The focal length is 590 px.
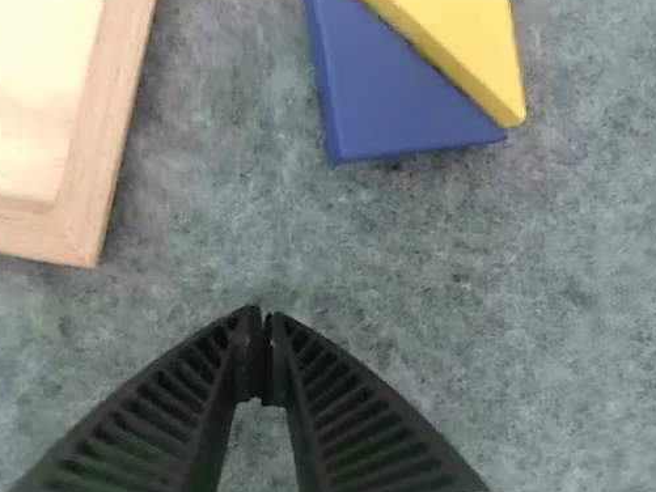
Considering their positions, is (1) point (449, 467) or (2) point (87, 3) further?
(2) point (87, 3)

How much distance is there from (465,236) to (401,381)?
1.61 inches

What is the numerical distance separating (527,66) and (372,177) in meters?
0.06

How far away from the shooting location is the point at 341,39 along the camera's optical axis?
0.454 feet

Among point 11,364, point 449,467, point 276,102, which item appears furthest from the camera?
point 276,102

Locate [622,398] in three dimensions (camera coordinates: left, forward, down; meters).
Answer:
(-0.080, 0.170, 0.042)

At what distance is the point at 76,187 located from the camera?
0.410ft

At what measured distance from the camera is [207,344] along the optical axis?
0.377 ft

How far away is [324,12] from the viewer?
13.8 cm

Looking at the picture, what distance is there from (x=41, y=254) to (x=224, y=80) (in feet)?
0.19

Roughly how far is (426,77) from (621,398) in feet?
0.34

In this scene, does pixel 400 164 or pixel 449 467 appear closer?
pixel 449 467

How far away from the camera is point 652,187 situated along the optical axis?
0.18 m

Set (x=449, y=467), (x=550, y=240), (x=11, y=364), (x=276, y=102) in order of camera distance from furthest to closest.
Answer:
1. (x=550, y=240)
2. (x=276, y=102)
3. (x=11, y=364)
4. (x=449, y=467)

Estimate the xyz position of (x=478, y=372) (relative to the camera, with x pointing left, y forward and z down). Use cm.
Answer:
(-3.8, 15.7, 3.2)

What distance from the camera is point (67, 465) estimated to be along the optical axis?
0.09 meters

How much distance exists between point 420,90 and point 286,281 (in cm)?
5.6

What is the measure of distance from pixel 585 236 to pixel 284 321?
0.307ft

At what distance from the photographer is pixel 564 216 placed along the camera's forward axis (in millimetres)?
167

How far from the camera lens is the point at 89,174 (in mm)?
126

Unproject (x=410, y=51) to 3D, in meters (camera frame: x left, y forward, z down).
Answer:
(-0.020, 0.144, -0.047)

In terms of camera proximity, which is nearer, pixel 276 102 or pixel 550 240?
pixel 276 102

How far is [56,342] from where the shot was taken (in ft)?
0.41
